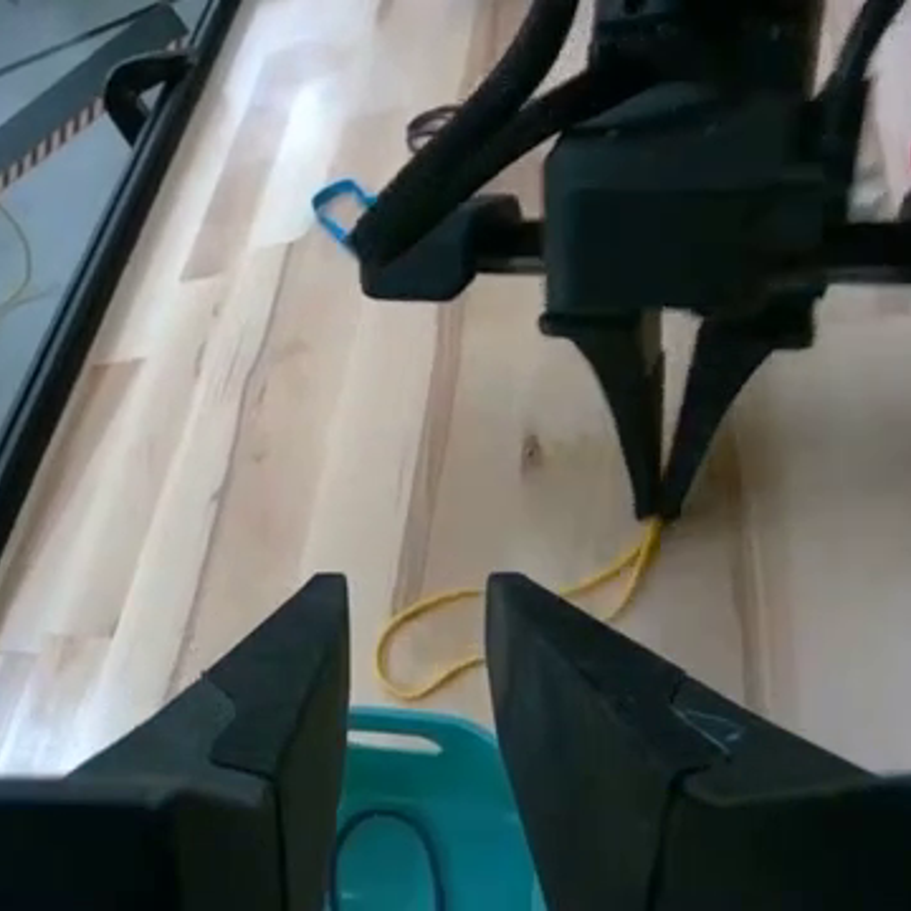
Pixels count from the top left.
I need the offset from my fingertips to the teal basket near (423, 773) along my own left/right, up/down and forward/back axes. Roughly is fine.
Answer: 1 inch to the right, then 4 inches down, then 4 inches forward
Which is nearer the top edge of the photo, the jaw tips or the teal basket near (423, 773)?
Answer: the jaw tips
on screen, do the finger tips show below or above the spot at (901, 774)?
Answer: above
